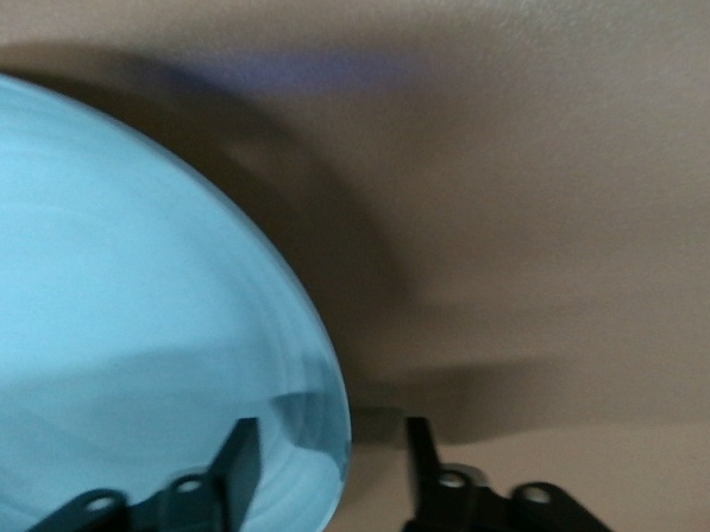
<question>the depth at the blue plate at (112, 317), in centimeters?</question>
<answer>15.3</answer>
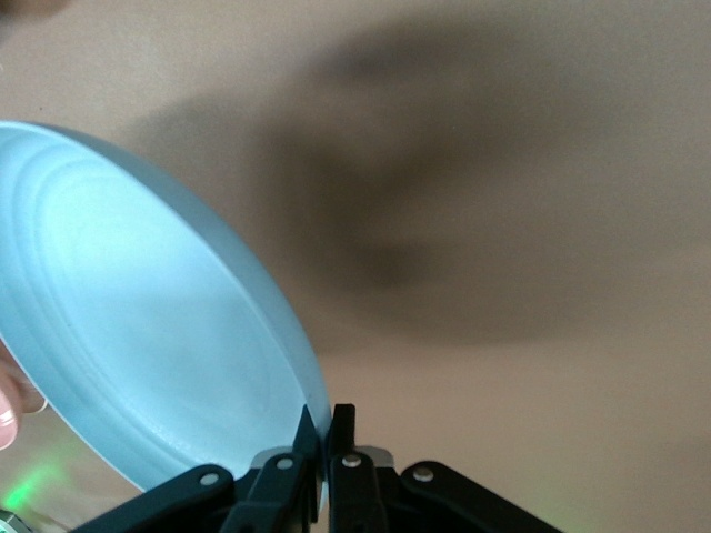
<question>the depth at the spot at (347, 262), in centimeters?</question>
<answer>29.0</answer>
